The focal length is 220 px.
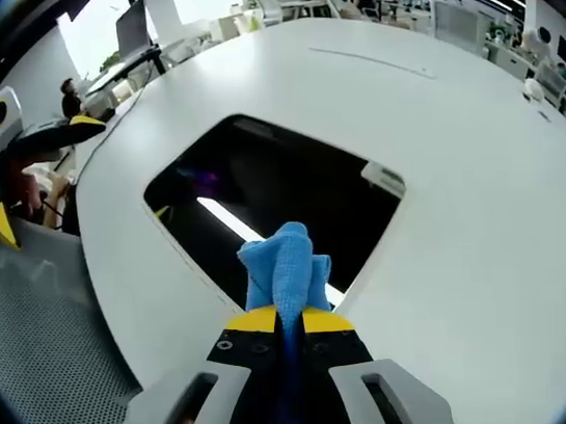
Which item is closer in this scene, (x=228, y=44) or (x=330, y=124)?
(x=330, y=124)

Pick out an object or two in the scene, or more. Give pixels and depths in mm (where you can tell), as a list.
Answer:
- blue cleaning cloth (290, 267): 108 mm
- dark rectangular mirror (276, 194)
- grey mesh chair (37, 341)
- white round table (483, 226)

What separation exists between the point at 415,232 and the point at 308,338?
12.0 centimetres

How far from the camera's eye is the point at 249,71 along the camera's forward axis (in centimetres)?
37.0

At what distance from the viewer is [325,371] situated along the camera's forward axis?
59mm

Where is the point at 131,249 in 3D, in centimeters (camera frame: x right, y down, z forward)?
(-15.1, 3.8, 17.9)

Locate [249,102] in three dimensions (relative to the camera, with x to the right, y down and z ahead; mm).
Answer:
(-47, -159, 287)

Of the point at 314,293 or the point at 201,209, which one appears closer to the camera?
the point at 314,293

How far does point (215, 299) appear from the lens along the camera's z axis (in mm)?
144

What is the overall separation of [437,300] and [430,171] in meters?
0.12

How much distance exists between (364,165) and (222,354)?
17.7 centimetres

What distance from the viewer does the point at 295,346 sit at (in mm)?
85

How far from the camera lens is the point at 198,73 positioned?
1.443 feet

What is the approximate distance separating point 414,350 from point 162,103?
0.54 m

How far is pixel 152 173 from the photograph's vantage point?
239 millimetres

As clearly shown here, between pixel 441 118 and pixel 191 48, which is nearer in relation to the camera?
pixel 441 118

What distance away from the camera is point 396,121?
21.9 centimetres

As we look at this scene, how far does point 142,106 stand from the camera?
0.40m
